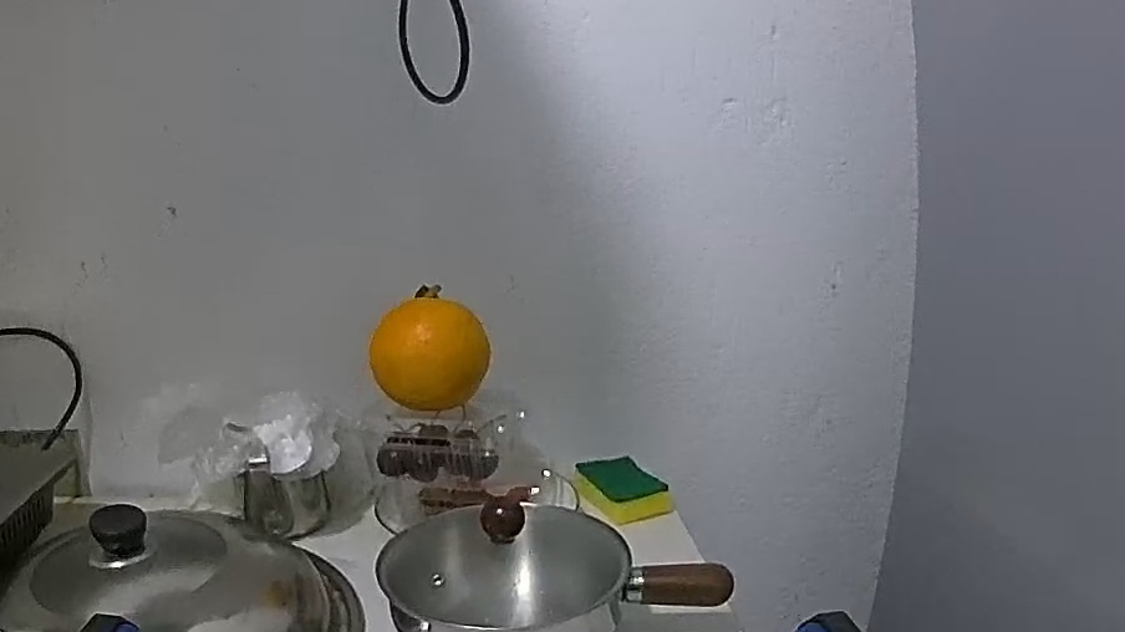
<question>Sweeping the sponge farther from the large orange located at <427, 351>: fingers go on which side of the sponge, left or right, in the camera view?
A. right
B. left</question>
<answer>B</answer>
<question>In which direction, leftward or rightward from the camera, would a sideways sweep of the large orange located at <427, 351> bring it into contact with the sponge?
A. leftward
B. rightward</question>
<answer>B</answer>
